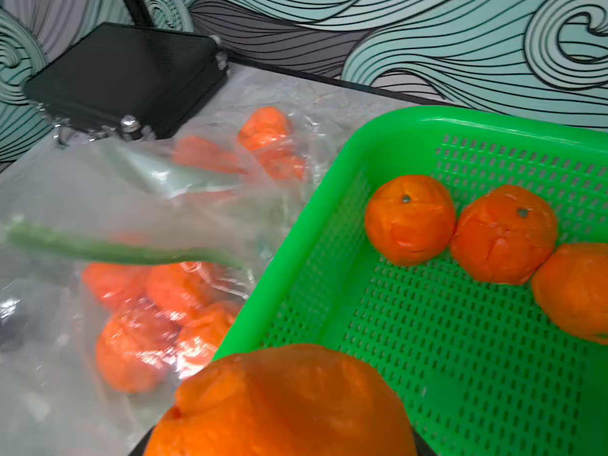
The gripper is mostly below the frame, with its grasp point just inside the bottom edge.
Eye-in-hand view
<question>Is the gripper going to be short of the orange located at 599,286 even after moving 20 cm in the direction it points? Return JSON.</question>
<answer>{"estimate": false}</answer>
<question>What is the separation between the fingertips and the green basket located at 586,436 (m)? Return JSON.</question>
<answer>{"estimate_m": 0.259}</answer>
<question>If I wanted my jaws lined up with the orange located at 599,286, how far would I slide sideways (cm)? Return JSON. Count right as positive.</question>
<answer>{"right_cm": 21.5}</answer>
